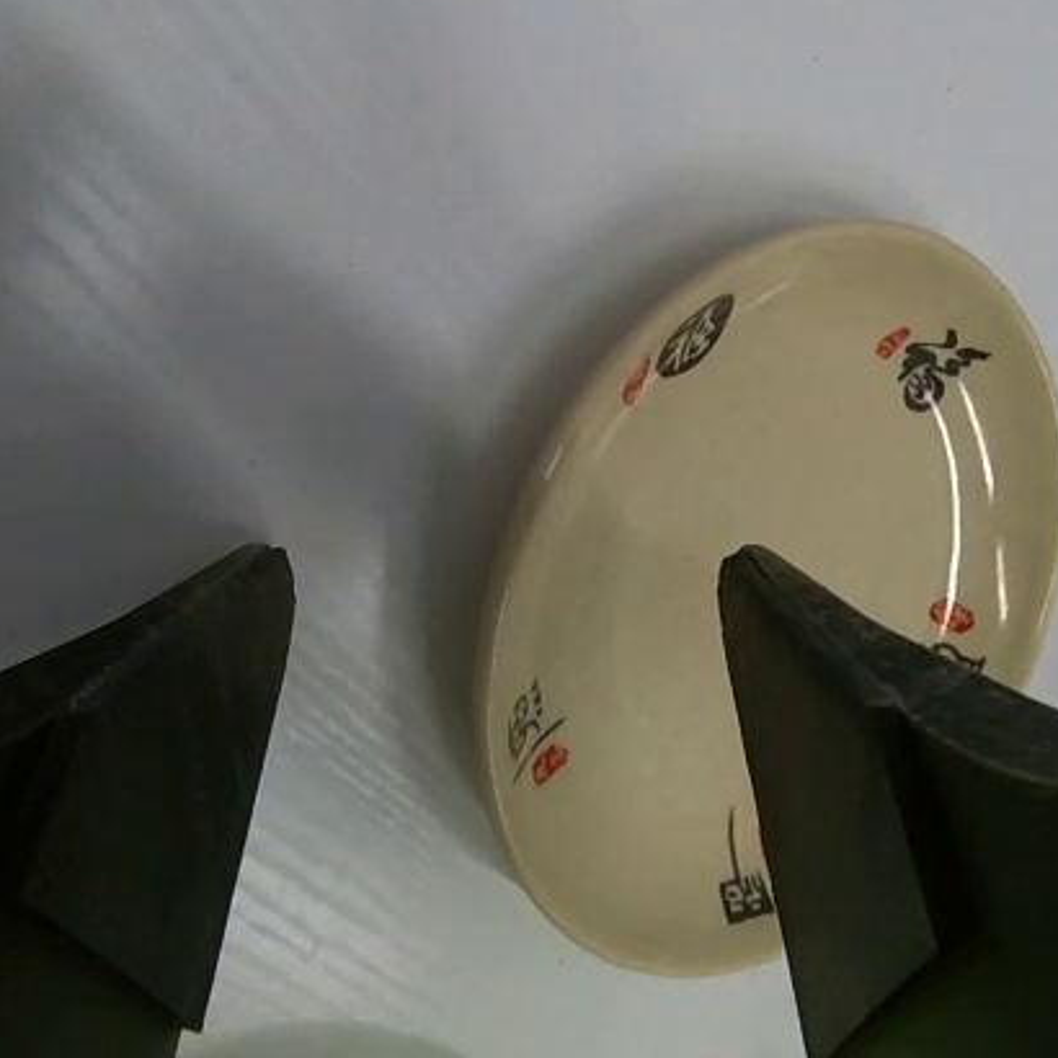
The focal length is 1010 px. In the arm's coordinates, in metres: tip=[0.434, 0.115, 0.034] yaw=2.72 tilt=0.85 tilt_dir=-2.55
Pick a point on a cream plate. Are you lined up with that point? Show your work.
Cream plate: pixel (767, 439)
Spot straight below the gripper: (455, 536)
Error right in the image ≈ 0.066 m
Error up in the image ≈ 0.009 m
Image right, in the arm's axes = (cos(yaw), sin(yaw)) = (cos(2.72), sin(2.72)) = (-0.912, 0.409)
Image up, in the arm's axes = (-sin(yaw), cos(yaw)) = (-0.409, -0.912)
Move = error right * image right + error up * image up = 0.066 * (-0.912, 0.409) + 0.009 * (-0.409, -0.912) = (-0.064, 0.019) m
Goal = tip + move = (0.434, 0.115) + (-0.064, 0.019) = (0.370, 0.134) m
Distance to move = sqrt((-0.064)^2 + 0.019^2) = 0.067 m
Lined up (within 0.02 m)? 0.067 >= 0.02, so no
